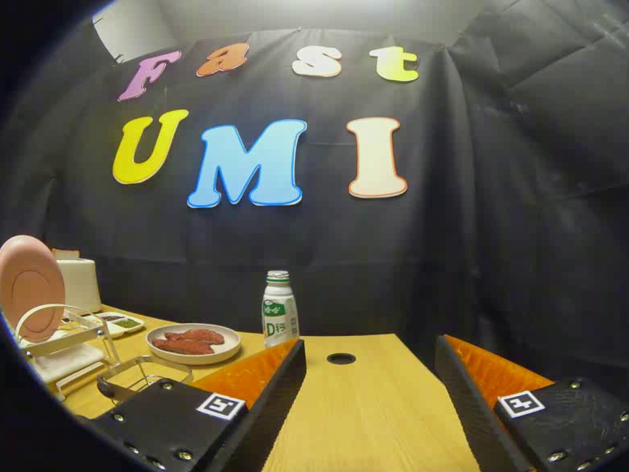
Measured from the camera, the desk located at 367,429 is 0.22 meters away.
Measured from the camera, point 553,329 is 0.33 meters away.
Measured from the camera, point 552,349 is 0.32 meters away.
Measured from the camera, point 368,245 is 0.70 meters away.
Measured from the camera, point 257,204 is 0.72 meters away.
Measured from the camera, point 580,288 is 0.29 meters away.
